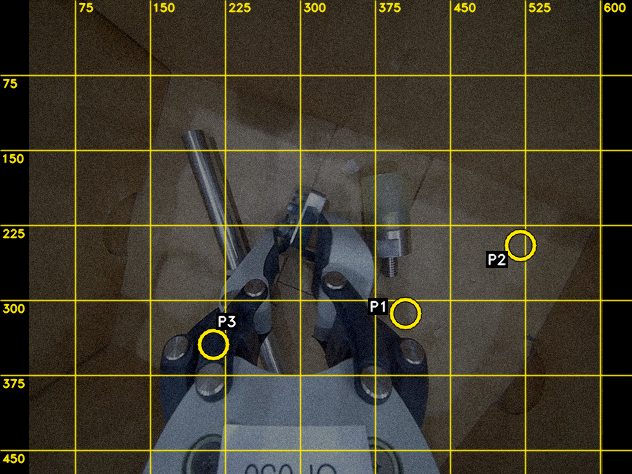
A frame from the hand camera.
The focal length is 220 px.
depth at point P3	6.6 centimetres
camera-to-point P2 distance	13.5 centimetres
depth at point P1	14.8 centimetres
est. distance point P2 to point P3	17.1 centimetres
